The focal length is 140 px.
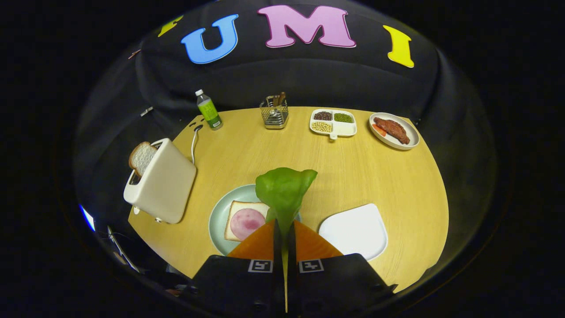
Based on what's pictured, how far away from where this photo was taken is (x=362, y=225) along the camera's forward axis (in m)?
0.244

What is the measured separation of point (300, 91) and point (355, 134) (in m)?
0.346

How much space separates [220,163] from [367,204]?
43.6 centimetres

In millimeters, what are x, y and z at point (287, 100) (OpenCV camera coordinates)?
(5, -352, 633)

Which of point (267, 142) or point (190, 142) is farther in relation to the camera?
point (190, 142)

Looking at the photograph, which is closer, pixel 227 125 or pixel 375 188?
pixel 375 188

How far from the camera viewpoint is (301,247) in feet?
0.305

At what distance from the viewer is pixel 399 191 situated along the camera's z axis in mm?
283

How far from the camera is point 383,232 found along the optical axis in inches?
8.60

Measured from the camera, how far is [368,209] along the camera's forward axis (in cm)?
26.4

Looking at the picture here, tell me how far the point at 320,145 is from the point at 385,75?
1.720ft

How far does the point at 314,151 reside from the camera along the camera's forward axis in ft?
1.360

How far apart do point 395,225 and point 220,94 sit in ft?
3.045

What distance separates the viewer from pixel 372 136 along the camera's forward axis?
424mm

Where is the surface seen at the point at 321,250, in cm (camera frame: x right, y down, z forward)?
(2.5, 7.1, 8.6)

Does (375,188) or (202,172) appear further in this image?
(202,172)

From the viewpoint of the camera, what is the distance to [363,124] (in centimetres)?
47.3
